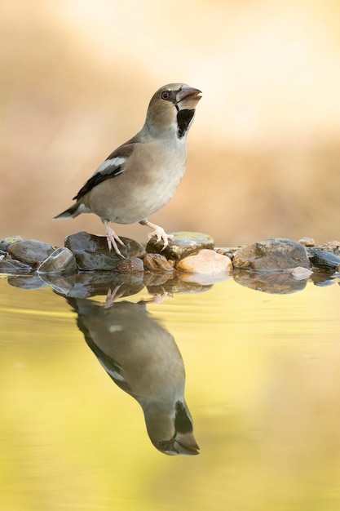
**is the spot at pixel [170, 404] closer than 30 cm to the camera
Yes or no?**
no

**Compute the depth of the bird located at [142, 166] in camera coordinates. No need to be exact. Tell me briefly.**
It's roughly 80 cm from the lens.

**What's the distance from my viewpoint to the stone located at [100, 251]? No need to be exact. Tell me briefly.**
Around 87 cm.

**Estimate the camera's range to the spot at pixel [170, 112]. No need to be exact. Tell me briefly.**
Estimated at 80 cm.

